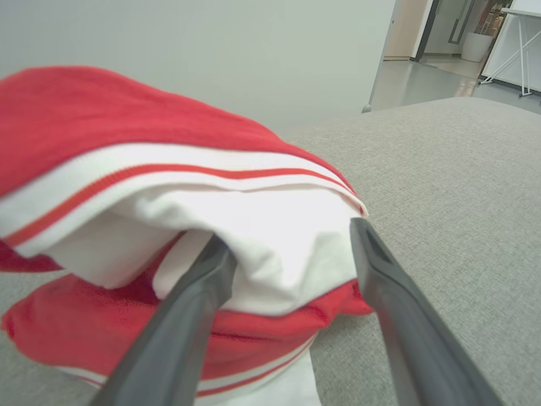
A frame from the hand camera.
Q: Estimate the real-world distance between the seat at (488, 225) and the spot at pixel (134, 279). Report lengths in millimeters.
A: 286 mm
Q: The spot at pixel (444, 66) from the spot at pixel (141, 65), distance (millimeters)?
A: 4178 mm
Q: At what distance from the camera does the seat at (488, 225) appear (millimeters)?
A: 241 mm
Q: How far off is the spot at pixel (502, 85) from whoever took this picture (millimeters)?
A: 2803 mm
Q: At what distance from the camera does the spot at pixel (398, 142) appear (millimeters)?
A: 374 mm
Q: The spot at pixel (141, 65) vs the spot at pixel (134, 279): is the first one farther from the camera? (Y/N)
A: Y
